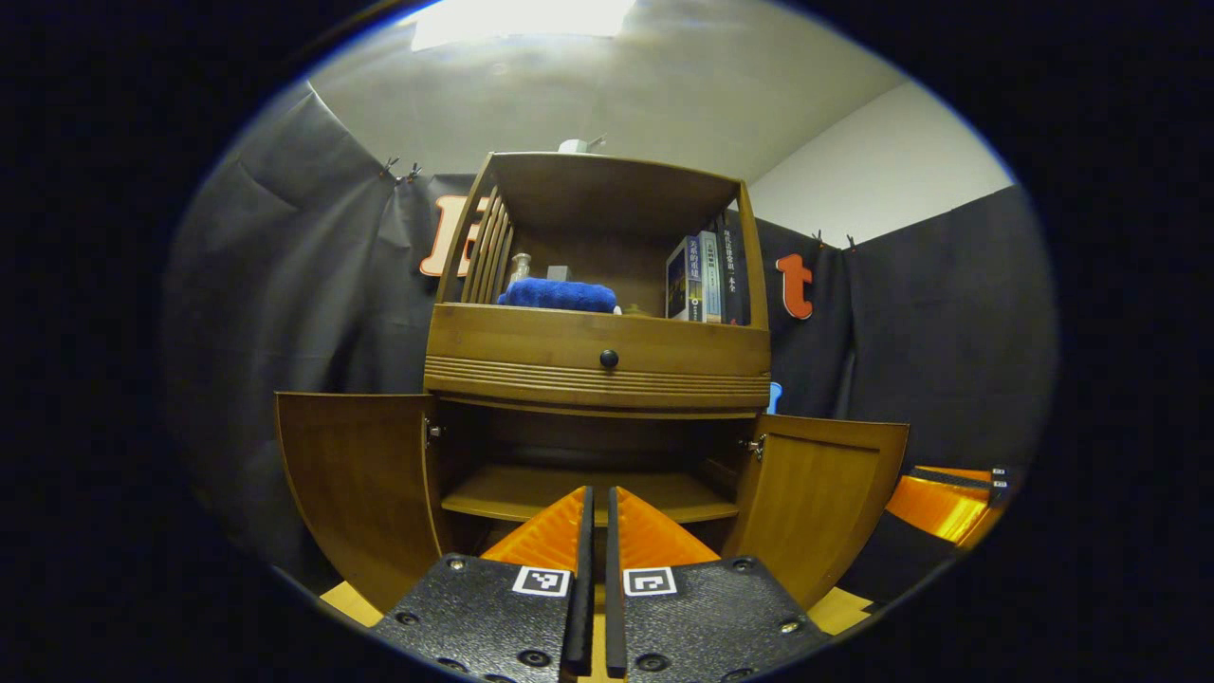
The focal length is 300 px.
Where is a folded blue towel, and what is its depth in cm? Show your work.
Pixel: (557, 294)
Endpoints: (505, 290), (616, 298)
Size in pixels = sqrt((616 - 505)^2 + (298 - 290)^2) = 111 px
Real size ≈ 17.3 cm
Distance from the camera = focal length * real size / size in pixels = 300 * 17.3 / 111 = 46.8 cm
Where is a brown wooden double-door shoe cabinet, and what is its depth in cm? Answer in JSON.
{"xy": [597, 360], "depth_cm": 41.3}
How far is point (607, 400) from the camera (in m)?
0.40
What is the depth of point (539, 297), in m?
0.45
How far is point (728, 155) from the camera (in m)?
1.40
